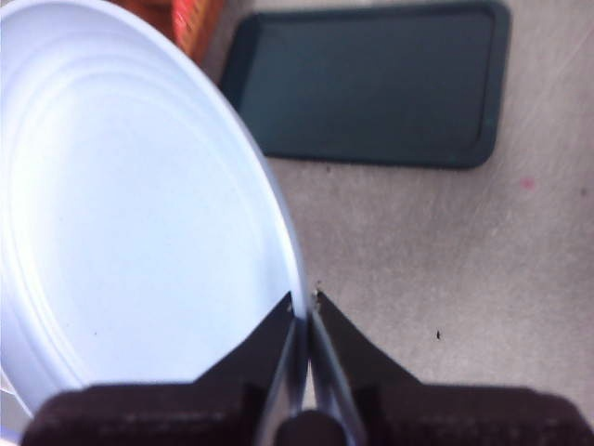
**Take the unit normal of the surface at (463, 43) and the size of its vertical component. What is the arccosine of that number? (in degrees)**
1

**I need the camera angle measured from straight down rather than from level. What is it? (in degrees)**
25

